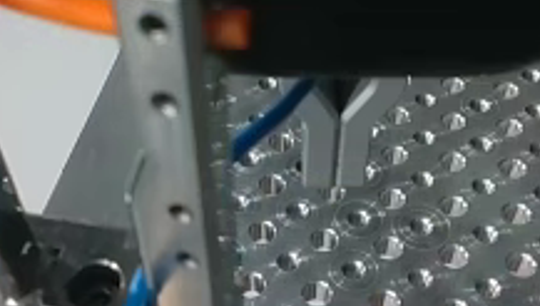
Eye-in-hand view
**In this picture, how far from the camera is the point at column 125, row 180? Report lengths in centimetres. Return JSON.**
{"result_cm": 25.7}

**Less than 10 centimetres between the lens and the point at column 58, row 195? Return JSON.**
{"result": false}

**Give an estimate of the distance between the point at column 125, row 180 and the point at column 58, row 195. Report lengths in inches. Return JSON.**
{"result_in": 0.9}

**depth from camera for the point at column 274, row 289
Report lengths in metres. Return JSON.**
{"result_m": 0.227}

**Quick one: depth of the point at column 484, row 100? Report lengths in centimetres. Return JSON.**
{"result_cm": 28.2}

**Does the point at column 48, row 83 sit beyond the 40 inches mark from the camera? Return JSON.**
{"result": true}

